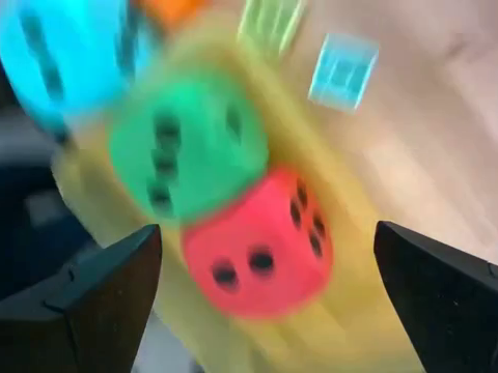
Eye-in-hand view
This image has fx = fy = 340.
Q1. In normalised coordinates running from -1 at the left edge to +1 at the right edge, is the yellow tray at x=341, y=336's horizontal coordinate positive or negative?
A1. Positive

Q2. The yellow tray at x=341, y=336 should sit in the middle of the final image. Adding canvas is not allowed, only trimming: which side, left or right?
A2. Left

